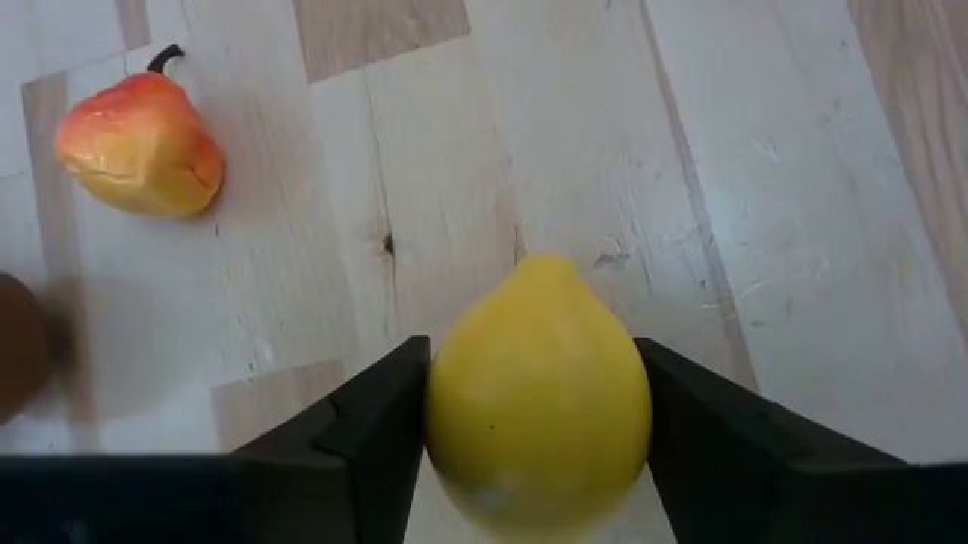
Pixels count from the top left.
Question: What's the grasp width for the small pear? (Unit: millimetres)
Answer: Best guess: 30 millimeters.

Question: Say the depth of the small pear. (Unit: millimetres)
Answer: Its depth is about 110 millimeters.

